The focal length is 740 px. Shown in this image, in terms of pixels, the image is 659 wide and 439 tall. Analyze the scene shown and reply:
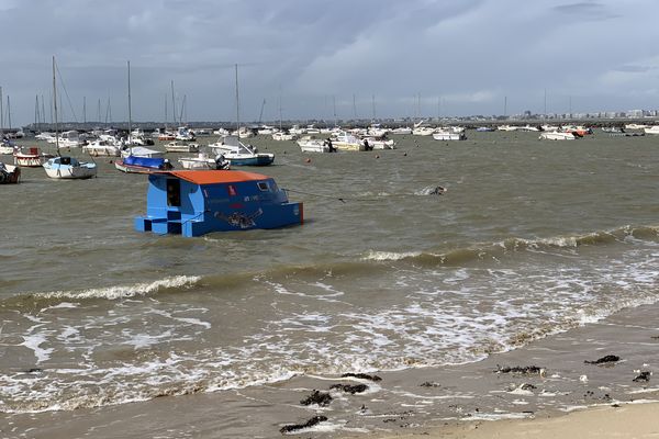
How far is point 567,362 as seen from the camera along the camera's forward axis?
1081cm

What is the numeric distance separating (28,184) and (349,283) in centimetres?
3625

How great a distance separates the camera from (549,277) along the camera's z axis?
17.9 meters

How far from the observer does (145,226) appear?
25.1 m

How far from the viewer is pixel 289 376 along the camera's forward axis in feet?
33.9

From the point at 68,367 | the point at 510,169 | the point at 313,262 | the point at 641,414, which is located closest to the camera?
the point at 641,414

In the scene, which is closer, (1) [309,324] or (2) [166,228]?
(1) [309,324]

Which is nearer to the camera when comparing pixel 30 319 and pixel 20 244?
pixel 30 319

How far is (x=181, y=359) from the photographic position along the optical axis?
1130 centimetres

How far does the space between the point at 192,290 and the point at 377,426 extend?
29.7 ft

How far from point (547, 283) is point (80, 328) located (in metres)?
10.3

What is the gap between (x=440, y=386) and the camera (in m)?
9.72

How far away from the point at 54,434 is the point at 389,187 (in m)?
36.4

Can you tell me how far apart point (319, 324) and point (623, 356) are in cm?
514

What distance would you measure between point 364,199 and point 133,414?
28.6m

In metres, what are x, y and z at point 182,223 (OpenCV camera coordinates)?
(-4.73, 0.12, 23.86)

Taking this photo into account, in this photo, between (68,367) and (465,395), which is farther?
(68,367)

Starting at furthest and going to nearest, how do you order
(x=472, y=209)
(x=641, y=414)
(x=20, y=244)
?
(x=472, y=209)
(x=20, y=244)
(x=641, y=414)

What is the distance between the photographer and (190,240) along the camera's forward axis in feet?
75.5

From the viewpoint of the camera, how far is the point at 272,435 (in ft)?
26.4

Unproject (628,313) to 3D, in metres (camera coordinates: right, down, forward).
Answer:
(5.71, 1.79, 14.11)

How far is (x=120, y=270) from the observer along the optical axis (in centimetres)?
1877

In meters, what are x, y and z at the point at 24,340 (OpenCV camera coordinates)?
(-5.12, 2.04, 12.42)
